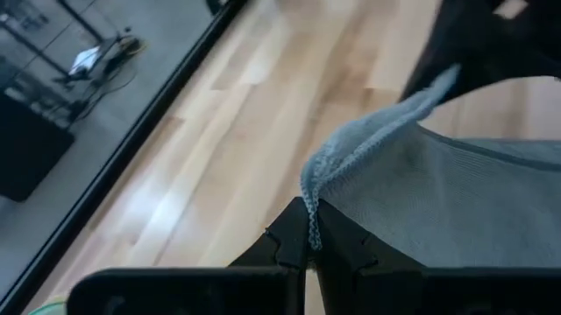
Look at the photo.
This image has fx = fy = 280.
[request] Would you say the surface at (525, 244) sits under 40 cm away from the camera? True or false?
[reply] true
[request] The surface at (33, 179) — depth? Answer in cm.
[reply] 206.0
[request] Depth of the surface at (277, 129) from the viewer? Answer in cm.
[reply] 31.0
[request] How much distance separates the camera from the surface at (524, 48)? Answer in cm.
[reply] 13.0
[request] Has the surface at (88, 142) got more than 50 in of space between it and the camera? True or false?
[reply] true
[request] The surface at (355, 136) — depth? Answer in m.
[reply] 0.128
